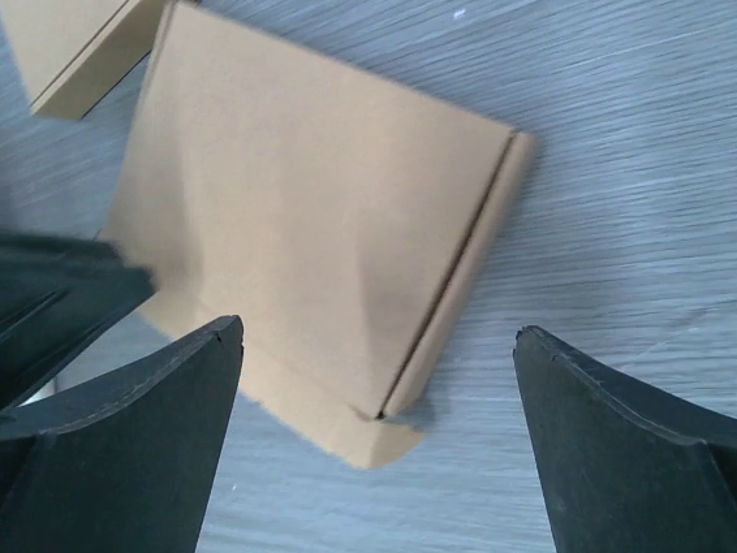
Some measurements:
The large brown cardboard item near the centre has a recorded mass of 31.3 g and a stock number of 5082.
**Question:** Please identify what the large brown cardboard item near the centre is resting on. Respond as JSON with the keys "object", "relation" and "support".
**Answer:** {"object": "large brown cardboard item", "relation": "on", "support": "grey surface with a streaked, wood-like pattern"}

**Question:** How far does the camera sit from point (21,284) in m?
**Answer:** 0.194 m or so.

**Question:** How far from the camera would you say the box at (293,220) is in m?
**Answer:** Around 0.230 m.

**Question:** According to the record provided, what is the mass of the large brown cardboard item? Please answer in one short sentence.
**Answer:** The recorded mass of the large brown cardboard item is 31.3 g.

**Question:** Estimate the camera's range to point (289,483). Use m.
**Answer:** Close to 0.290 m.

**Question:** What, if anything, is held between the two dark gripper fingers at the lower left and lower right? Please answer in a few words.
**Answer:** Nothing is held.

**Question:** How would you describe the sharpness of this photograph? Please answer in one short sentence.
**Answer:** The image is somewhat soft and blurry, with little fine detail visible.

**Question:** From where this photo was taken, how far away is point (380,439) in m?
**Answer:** 0.221 m.

